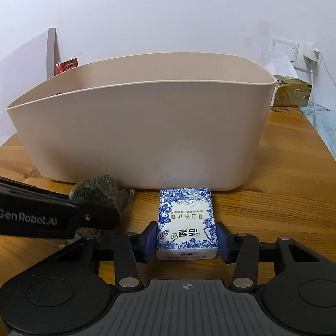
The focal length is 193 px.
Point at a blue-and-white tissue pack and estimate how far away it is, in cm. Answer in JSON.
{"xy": [186, 219], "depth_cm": 13.7}
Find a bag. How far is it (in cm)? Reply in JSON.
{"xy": [101, 188], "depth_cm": 15.6}
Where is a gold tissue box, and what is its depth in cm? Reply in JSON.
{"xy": [292, 90], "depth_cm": 36.8}
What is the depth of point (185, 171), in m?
0.17
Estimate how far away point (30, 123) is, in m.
0.13
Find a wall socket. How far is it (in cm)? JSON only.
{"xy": [308, 56], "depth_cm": 39.0}
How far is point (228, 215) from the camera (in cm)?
18.1
